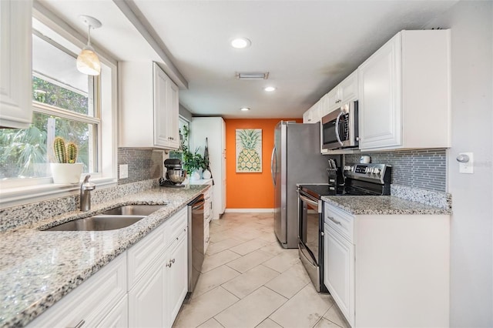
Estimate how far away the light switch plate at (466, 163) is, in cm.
133.0
